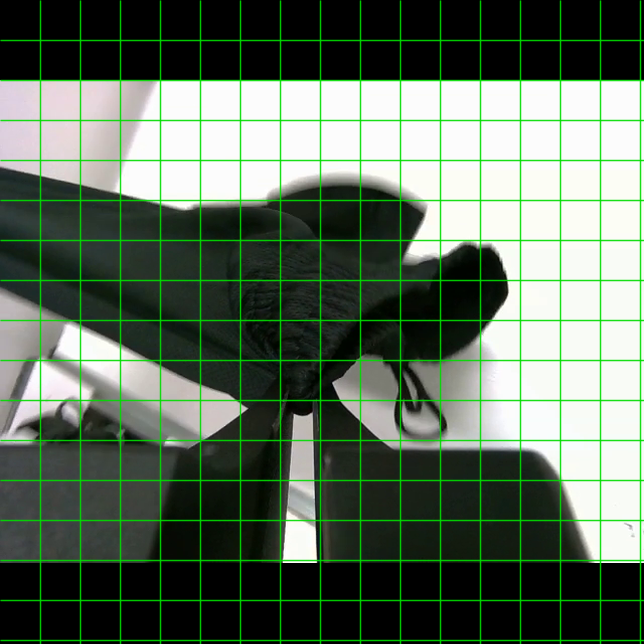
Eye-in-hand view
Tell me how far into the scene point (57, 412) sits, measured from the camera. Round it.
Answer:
62 cm.
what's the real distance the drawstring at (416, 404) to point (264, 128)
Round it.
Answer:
52 cm.
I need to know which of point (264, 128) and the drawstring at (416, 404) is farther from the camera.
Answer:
Point (264, 128).
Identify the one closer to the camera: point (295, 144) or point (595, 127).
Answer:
Point (595, 127).
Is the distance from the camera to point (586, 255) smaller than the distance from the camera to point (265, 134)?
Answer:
Yes.
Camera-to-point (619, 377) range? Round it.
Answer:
42 cm.
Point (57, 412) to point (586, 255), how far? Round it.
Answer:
78 cm.
